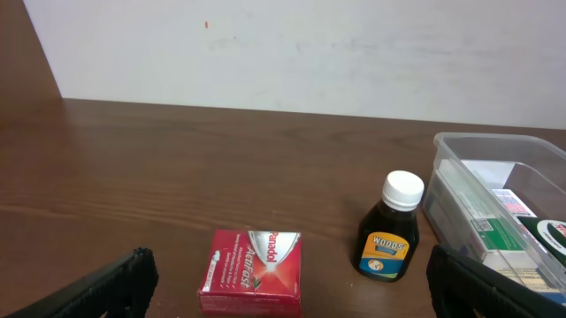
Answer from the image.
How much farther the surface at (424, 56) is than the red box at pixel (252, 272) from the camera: 29.5cm.
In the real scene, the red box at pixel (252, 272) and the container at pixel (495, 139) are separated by 31.5cm, point to point.
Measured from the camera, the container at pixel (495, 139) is 33.5cm away.
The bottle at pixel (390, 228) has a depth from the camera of 24.4cm.
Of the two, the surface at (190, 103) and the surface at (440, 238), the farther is the surface at (190, 103).
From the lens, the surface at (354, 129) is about 56.2cm away.
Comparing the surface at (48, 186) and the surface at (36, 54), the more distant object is the surface at (36, 54).
